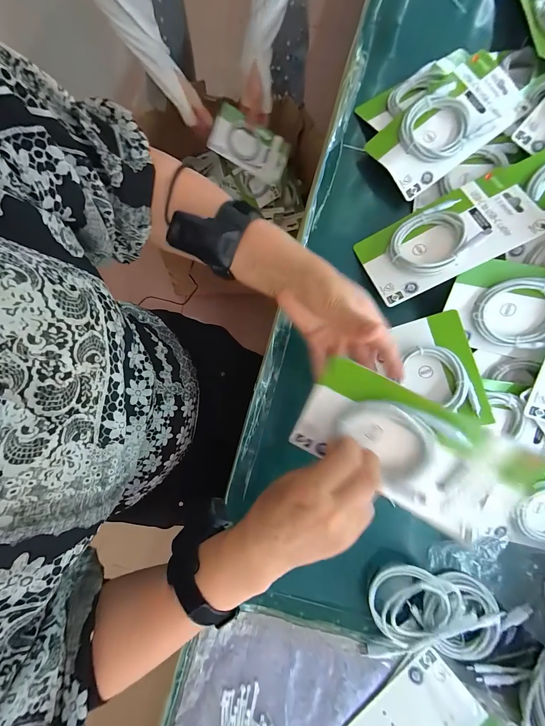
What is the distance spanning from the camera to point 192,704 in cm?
30.4

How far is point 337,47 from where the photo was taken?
1.366 meters

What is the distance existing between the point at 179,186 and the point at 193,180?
18mm

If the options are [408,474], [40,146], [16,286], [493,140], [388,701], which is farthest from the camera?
[493,140]

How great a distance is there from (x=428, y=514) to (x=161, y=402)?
312 mm

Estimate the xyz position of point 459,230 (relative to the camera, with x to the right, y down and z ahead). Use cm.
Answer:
(21.4, -15.4, 38.1)

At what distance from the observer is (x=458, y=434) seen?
25.2 cm

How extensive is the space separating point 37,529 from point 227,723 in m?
0.320

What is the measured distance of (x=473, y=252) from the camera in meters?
0.369

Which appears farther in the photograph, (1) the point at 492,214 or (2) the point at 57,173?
(1) the point at 492,214

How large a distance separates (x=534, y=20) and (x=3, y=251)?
2.423 ft

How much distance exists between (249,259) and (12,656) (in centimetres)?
36.1

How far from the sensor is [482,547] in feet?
1.162

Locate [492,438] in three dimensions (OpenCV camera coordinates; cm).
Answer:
(16.9, 6.0, 24.9)

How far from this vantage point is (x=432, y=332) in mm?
379

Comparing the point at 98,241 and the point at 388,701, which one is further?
the point at 388,701

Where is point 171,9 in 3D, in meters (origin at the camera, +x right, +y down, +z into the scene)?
(-0.254, -0.857, 0.743)

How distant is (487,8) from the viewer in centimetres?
51.2

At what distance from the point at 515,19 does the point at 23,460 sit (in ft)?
2.798

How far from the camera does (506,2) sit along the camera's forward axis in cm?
52.2

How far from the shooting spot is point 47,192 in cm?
20.4

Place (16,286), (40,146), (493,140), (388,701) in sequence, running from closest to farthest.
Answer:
(16,286) < (40,146) < (388,701) < (493,140)

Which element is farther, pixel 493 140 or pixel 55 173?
pixel 493 140
